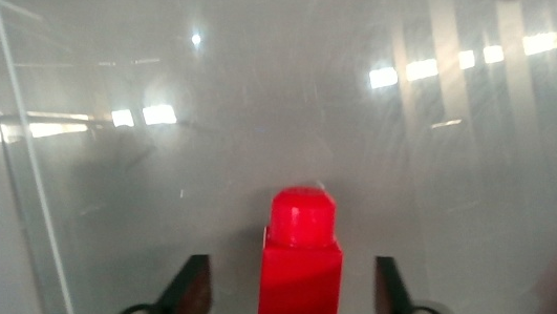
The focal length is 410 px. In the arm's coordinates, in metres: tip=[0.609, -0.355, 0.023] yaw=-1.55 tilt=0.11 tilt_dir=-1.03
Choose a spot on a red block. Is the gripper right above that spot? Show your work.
Red block: at (300, 278)
Where the gripper would land: (291, 290)
Gap right in the picture: about 0.003 m
Gap up in the picture: about 0.009 m
Picture right, in the arm's axes = (cos(yaw), sin(yaw)) = (cos(-1.55), sin(-1.55)) = (0.021, -1.000)
Picture up, in the arm's axes = (-sin(yaw), cos(yaw)) = (1.000, 0.021)
Move = gap right * picture right + gap up * picture up = 0.003 * (0.021, -1.000) + 0.009 * (1.000, 0.021) = (0.009, -0.003) m
Target = tip + move = (0.609, -0.355) + (0.009, -0.003) = (0.618, -0.358) m
Length of the move = sqrt(0.009^2 + (-0.003)^2) = 0.009 m
Lined up (within 0.02 m)? 0.009 < 0.02, so yes
